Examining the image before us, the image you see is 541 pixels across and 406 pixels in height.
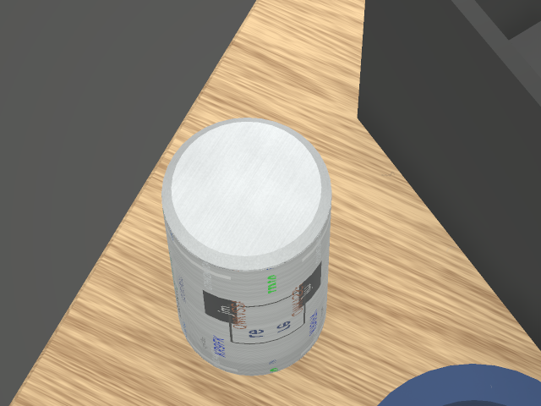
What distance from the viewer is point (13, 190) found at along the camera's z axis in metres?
1.684

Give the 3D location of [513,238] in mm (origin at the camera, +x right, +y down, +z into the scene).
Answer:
(101, 15, 749)

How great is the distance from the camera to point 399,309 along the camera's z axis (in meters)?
0.803

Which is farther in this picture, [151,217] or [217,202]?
[151,217]

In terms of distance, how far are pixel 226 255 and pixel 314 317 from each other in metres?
0.092

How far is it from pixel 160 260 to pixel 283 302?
0.364ft

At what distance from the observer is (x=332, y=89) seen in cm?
85.2

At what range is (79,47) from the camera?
1.751 meters

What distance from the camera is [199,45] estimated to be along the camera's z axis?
175.1 centimetres

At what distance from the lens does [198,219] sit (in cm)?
68.8

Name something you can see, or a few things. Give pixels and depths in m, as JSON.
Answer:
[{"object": "can", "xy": [248, 244], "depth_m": 0.683}]

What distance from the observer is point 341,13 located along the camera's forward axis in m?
0.871

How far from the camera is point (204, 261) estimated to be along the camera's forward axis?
0.686m

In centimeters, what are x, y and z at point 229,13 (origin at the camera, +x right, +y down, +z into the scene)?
(-4.0, -18.6, 176.7)

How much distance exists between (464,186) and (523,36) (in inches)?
4.89

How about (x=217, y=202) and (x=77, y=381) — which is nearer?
(x=217, y=202)

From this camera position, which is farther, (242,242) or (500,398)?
(500,398)

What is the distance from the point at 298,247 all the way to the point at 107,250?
0.157 meters
